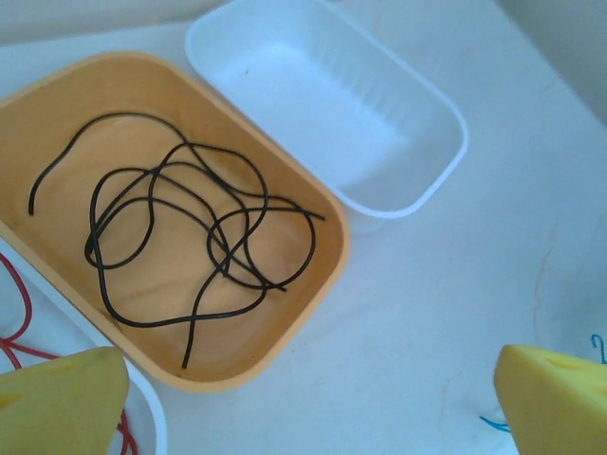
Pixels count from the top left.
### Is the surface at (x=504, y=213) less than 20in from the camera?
Yes

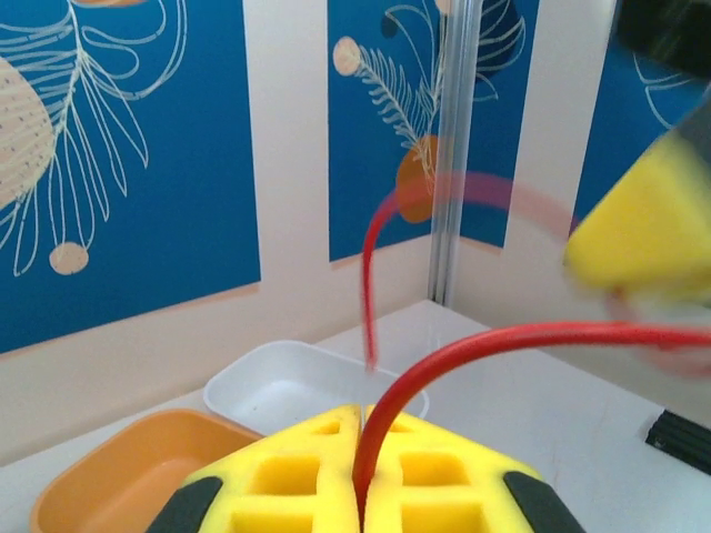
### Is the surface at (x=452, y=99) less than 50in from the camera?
Yes

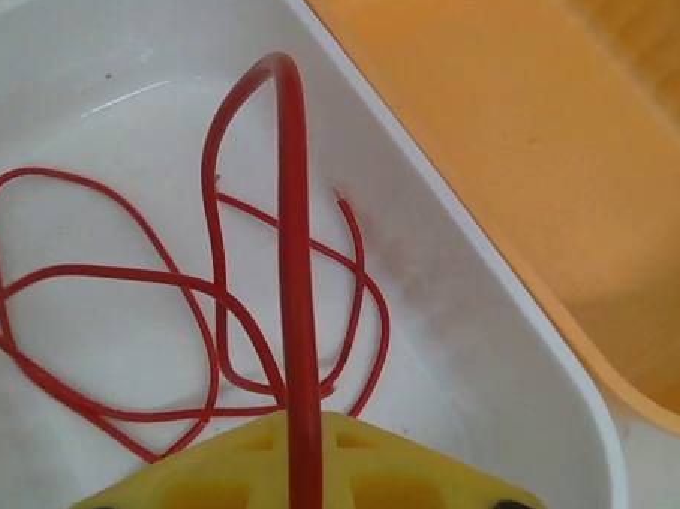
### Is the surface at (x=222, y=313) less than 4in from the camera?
No

